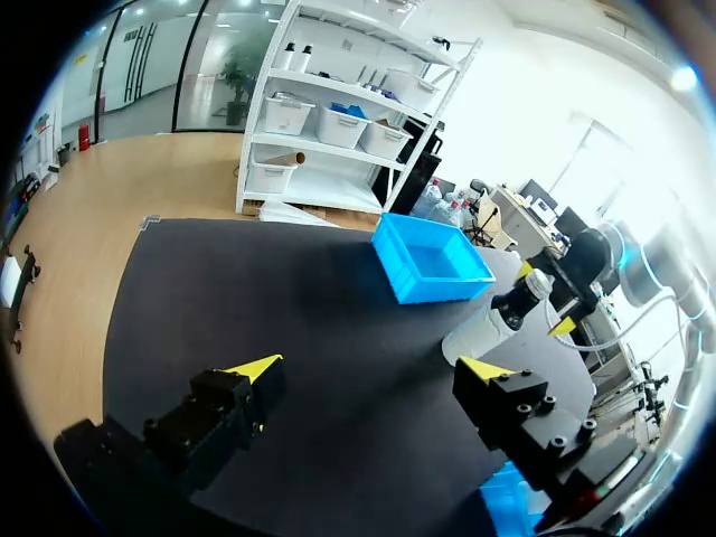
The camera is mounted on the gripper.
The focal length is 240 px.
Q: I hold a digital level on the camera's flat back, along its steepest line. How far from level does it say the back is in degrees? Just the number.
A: 49
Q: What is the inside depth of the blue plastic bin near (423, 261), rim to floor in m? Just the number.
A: 0.069
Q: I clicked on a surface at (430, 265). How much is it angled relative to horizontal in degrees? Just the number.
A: 2
